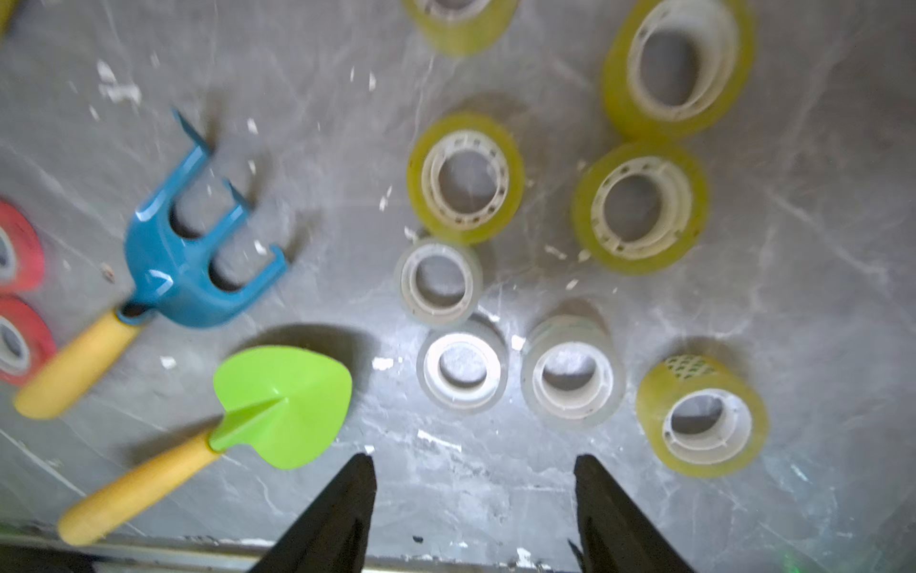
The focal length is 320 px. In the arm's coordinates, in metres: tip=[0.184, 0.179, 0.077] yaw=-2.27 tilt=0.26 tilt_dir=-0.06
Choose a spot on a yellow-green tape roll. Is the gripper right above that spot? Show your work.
Yellow-green tape roll: at (713, 452)
Going straight down, the gripper lands at: (492, 359)
Offset right in the image ≈ 0.102 m
Offset up in the image ≈ -0.029 m
Image right, in the arm's axes = (cos(yaw), sin(yaw)) = (cos(-2.27), sin(-2.27)) = (-0.644, -0.765)
Image up, in the arm's axes = (-sin(yaw), cos(yaw)) = (0.765, -0.644)
Move = offset right · image right + offset up · image up = 0.102 · (-0.644, -0.765) + (-0.029) · (0.765, -0.644) = (-0.088, -0.059) m
Goal = tip + move = (0.184, 0.179) + (-0.088, -0.059) = (0.096, 0.120) m
Distance to move = √((-0.088)² + (-0.059)²) = 0.106 m
Lined up (within 0.02 m)? 0.106 ≥ 0.02, so no
